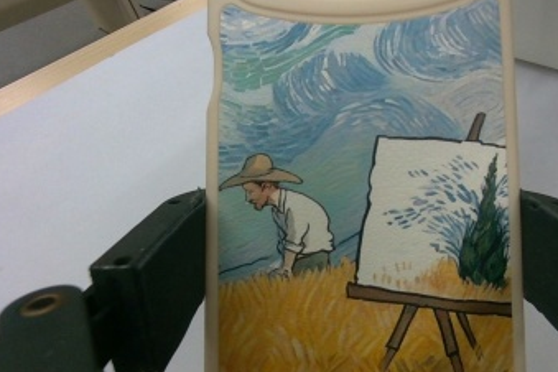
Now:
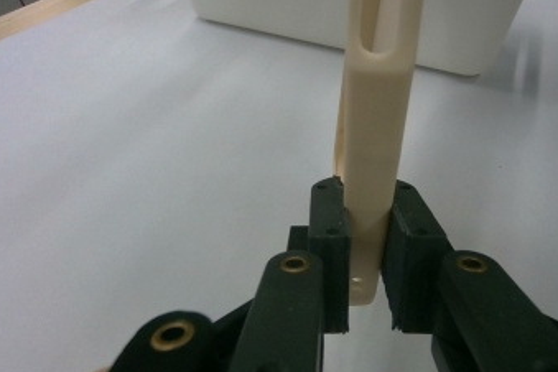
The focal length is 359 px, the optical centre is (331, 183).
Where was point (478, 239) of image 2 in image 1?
hidden
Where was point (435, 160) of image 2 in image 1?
[528, 157]
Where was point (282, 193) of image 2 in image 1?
hidden
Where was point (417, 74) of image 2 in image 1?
[526, 71]
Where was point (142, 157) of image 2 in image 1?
hidden
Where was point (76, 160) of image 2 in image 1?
hidden
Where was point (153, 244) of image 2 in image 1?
hidden
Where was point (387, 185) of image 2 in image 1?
moved
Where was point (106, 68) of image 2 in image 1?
hidden
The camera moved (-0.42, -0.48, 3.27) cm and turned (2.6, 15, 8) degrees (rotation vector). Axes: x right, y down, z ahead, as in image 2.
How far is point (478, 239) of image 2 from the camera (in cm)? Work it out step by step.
In image 1: hidden, so can't triangulate
Depth ≈ 18.3 cm
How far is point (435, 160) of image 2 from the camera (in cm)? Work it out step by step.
In image 1: (528, 157)
Lens distortion: small
Corrected for the turn = (528, 157) rotated by (-2.6, -15, -8) degrees = (415, 157)
Shift in x = 415 − 435 = -20 px
Pixels from centre = 415 − 331 = 84 px
Depth = (focal length × move right − pixels from centre × move ahead) / shift = (359 × (-0.42) − 84 × 3.27) / (-20) = (-150.78 − 274.68) / (-20) = -425.46 / (-20) = 21.3 cm
